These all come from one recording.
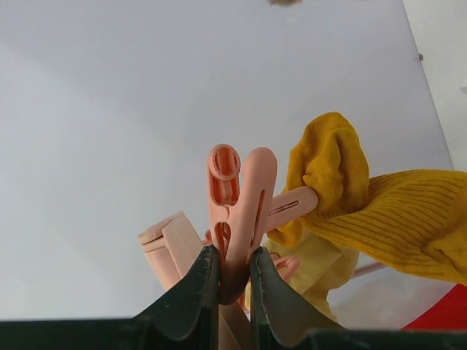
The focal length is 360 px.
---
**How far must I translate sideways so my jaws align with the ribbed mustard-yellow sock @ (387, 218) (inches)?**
Looks like 3.1 inches to the right.

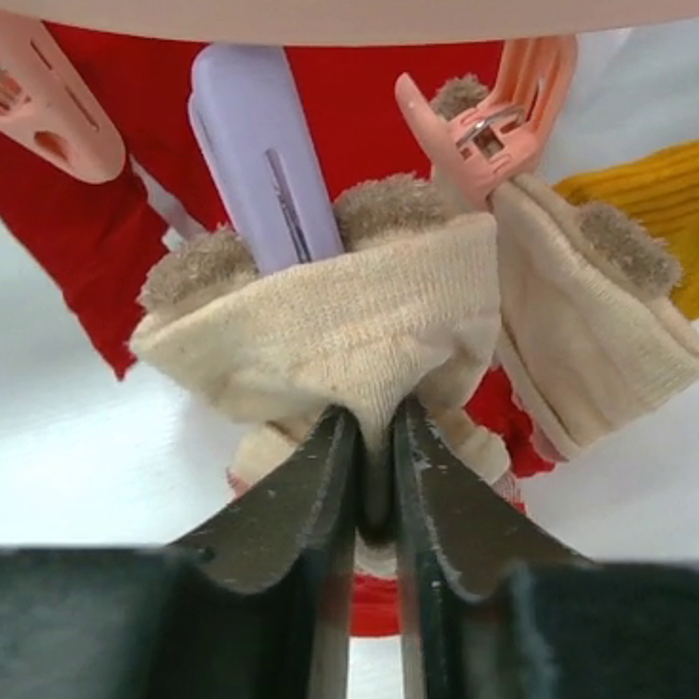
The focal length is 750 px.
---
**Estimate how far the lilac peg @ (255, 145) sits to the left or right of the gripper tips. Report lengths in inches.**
0.7 inches to the left.

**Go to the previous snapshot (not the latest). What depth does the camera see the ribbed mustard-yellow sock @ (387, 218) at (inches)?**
Close to 7.3 inches.

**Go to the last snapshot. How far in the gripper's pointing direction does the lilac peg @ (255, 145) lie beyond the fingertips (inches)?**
Close to 0.6 inches.

